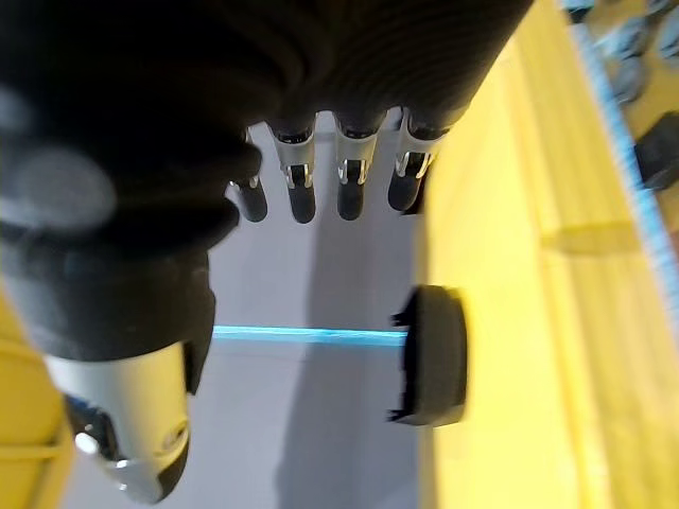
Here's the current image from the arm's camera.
Query: How far does the spot at pixel (x=145, y=296) sit from the spot at pixel (x=492, y=474)? (in cm)
Result: 32.9 cm
Query: depth from camera for the spot at pixel (x=164, y=327)
(in cm)
Result: 6.7 cm
Query: Please report the distance between the lens and the spot at pixel (x=369, y=463). (in cm)
Result: 76.4 cm
Query: Find the difference in distance from the camera, the spot at pixel (x=492, y=474) versus the spot at pixel (x=145, y=296). (in cm)
Result: 21.7 cm
Query: What's the as-the-crow-flies distance from the spot at pixel (x=369, y=463) to the spot at pixel (x=203, y=320)? (in cm)
Result: 83.3 cm
Query: Give the 3D distance separating the spot at pixel (x=298, y=120) and the spot at pixel (x=352, y=94). (in cm)
Result: 2.5 cm
Query: Depth of the spot at pixel (x=298, y=120) from the viewer? (in cm)
Result: 8.8 cm
Query: What's the z-distance of the spot at pixel (x=352, y=94) from the camera? (in cm)
Result: 6.8 cm
